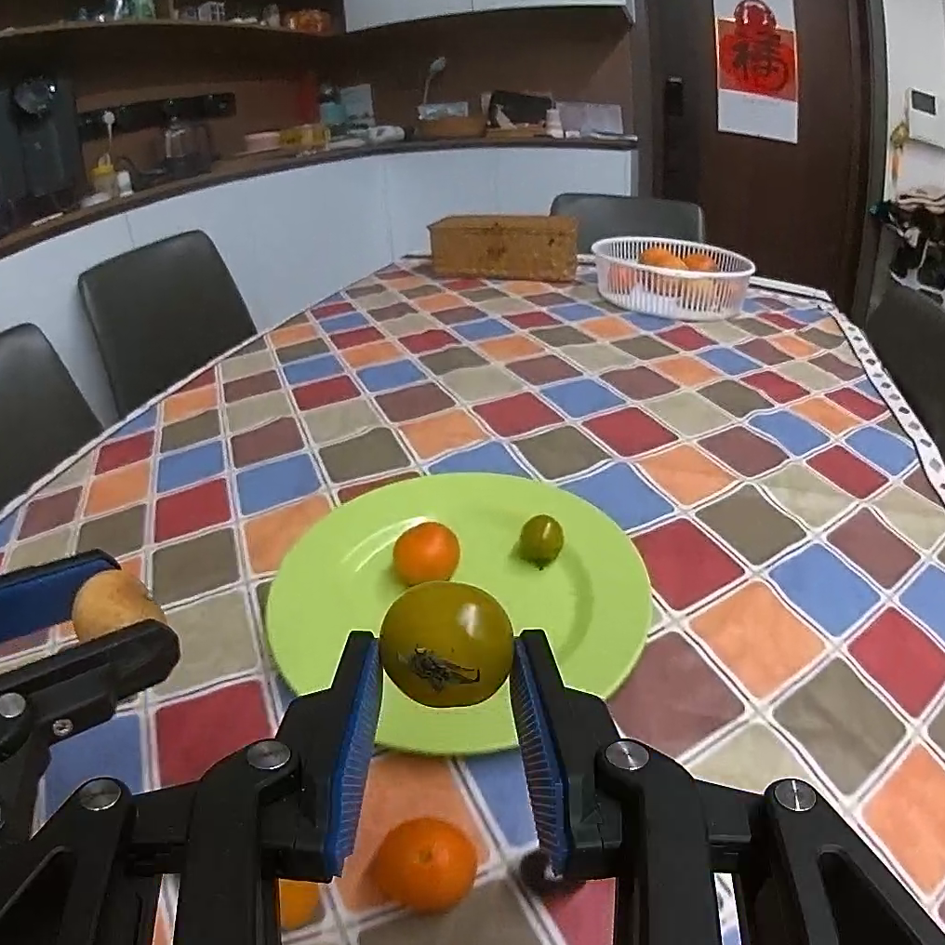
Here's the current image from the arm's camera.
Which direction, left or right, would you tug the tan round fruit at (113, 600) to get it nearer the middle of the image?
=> right
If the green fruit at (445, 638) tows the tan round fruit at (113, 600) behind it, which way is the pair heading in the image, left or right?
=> right
